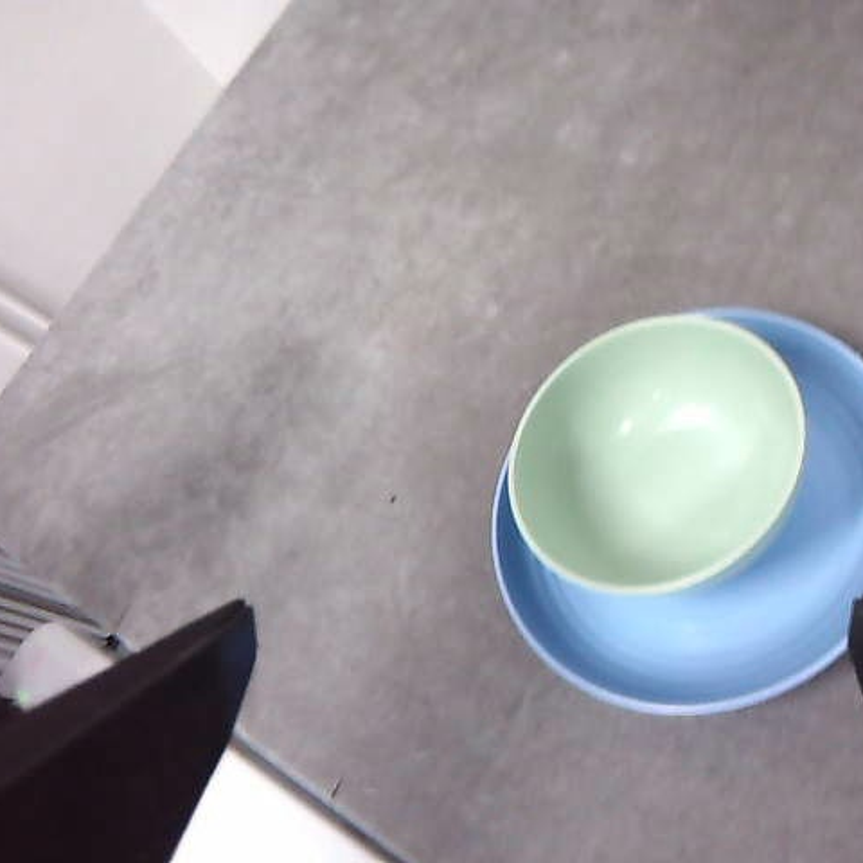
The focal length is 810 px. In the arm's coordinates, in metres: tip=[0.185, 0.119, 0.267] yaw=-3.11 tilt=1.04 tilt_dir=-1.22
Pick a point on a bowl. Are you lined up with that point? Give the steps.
Bowl: at (658, 448)
Spot straight below the gripper: (856, 839)
Error right in the image ≈ -0.059 m
Error up in the image ≈ 0.180 m
Image right, in the arm's axes = (cos(yaw), sin(yaw)) = (cos(-3.11), sin(-3.11)) = (-1.000, -0.032)
Image up, in the arm's axes = (-sin(yaw), cos(yaw)) = (0.032, -1.000)
Move = error right × image right + error up × image up = -0.059 × (-1.000, -0.032) + 0.180 × (0.032, -1.000) = (0.065, -0.178) m
New position = tip + move = (0.185, 0.119) + (0.065, -0.178) = (0.250, -0.059) m
Distance to move = √(0.065² + (-0.178)²) = 0.189 m
Lined up (within 0.02 m)? 0.189 ≥ 0.02, so no
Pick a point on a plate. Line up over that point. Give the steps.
Plate: at (720, 646)
Spot straight below the gripper: (856, 839)
Error right in the image ≈ -0.041 m
Error up in the image ≈ 0.077 m
Image right, in the arm's axes = (cos(yaw), sin(yaw)) = (cos(-3.11), sin(-3.11)) = (-1.000, -0.032)
Image up, in the arm's axes = (-sin(yaw), cos(yaw)) = (0.032, -1.000)
Move = error right × image right + error up × image up = -0.041 × (-1.000, -0.032) + 0.077 × (0.032, -1.000) = (0.043, -0.076) m
New position = tip + move = (0.185, 0.119) + (0.043, -0.076) = (0.228, 0.043) m
Distance to move = √(0.043² + (-0.076)²) = 0.087 m
Lined up before the move (within 0.02 m)? 0.087 ≥ 0.02, so no
